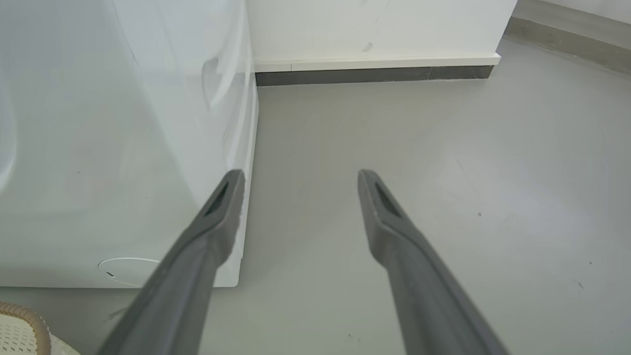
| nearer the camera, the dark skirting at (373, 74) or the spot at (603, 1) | dark skirting at (373, 74) |
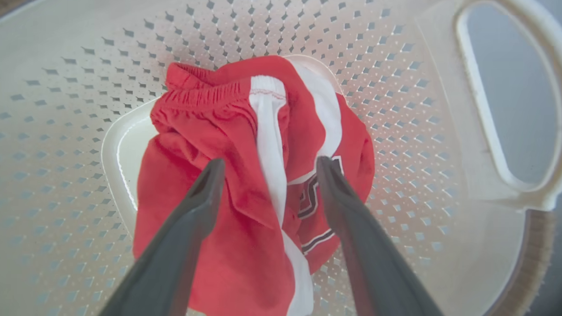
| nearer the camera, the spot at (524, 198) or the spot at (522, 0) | spot at (522, 0) |
